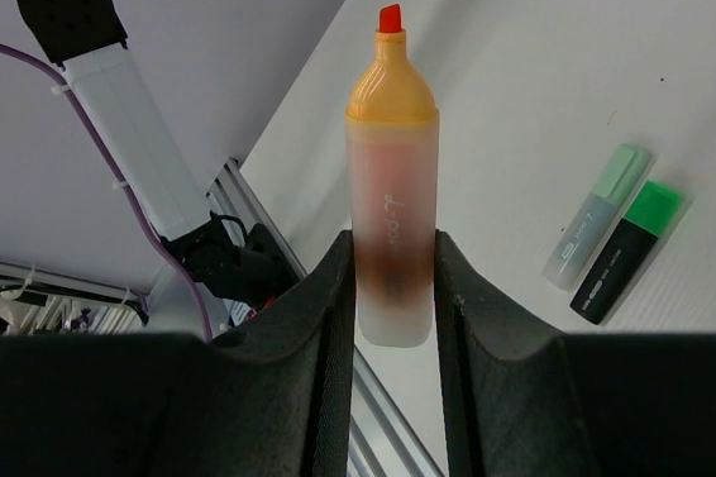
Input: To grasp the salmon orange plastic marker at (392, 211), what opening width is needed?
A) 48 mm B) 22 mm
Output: B)
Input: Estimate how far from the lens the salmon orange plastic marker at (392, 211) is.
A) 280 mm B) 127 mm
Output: B)
